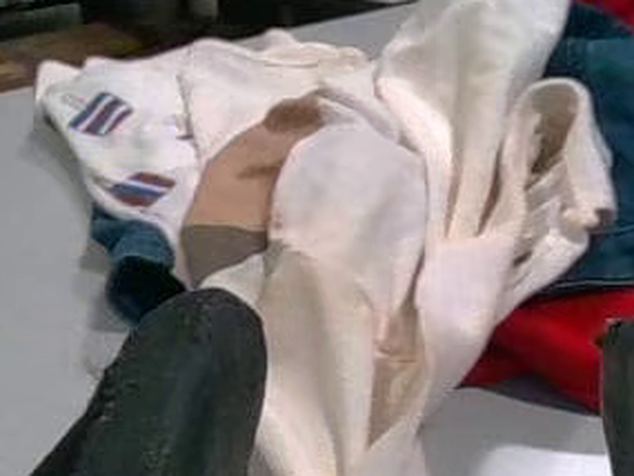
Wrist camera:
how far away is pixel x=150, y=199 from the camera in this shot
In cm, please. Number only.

47.3

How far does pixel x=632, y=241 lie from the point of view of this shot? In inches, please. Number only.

14.3

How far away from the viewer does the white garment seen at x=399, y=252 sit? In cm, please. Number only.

34.2

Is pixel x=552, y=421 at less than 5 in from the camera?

no

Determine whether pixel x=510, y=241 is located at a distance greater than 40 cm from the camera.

no

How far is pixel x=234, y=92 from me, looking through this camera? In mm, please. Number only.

616

